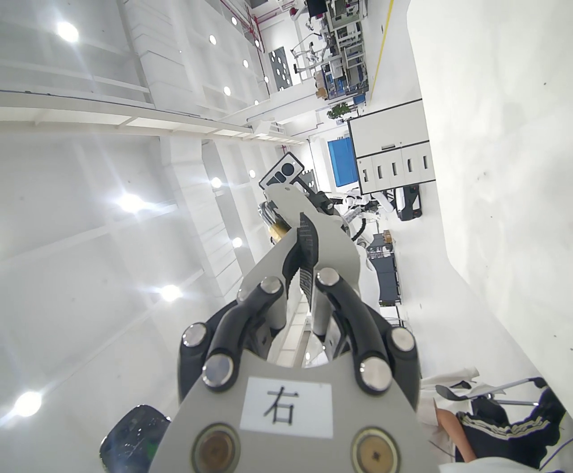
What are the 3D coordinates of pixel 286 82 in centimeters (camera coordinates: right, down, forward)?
(-7.5, -463.3, 690.9)

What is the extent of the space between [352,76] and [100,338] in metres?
7.27

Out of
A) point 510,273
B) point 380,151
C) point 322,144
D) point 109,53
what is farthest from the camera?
point 322,144

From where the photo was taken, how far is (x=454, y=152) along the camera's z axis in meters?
0.40

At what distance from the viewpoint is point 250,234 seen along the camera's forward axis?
547.5 centimetres

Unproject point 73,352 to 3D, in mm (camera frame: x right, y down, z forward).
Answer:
(-3206, 1926, 2769)

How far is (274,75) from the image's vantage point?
22.786ft

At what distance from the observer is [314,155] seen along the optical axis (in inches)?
266.76

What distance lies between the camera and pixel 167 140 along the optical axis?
3816mm

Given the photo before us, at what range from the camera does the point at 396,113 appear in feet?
5.29

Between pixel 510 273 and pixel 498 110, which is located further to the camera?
pixel 510 273

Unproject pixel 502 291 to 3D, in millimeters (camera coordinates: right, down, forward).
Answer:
(350, 114, 327)

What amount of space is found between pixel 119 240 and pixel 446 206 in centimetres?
417.9

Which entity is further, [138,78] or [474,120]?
[138,78]

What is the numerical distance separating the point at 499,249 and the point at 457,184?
0.16 metres

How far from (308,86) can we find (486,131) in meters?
5.79

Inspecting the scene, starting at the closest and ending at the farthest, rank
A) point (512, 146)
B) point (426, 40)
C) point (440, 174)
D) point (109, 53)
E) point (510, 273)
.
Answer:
1. point (512, 146)
2. point (510, 273)
3. point (426, 40)
4. point (440, 174)
5. point (109, 53)

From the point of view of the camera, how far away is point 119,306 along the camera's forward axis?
3388 mm

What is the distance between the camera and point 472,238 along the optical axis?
40.5cm

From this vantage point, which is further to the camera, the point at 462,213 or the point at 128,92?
the point at 128,92

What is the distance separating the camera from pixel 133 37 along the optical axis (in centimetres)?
349.6

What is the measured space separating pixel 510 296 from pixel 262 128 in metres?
6.02

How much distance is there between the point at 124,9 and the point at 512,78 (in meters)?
5.84
